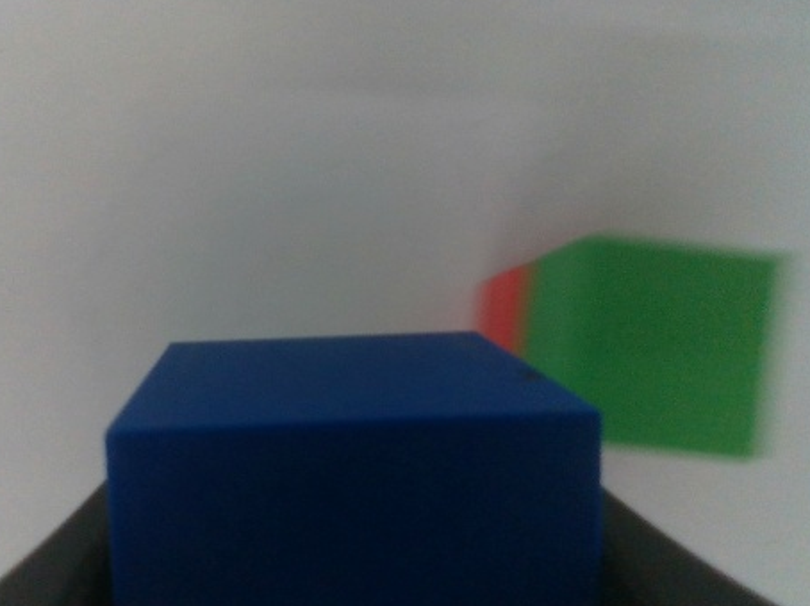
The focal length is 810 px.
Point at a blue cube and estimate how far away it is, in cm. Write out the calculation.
Location: (357, 474)
Opposite edges: (109, 481), (598, 481)
Span in pixels = 598 - 109 = 489 px
True span ≈ 5.5 cm
Distance = focal length * true span / span in pixels = 810 * 5.5 / 489 = 9.1 cm
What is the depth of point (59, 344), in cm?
28.6
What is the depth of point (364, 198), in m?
0.292
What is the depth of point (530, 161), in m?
0.295
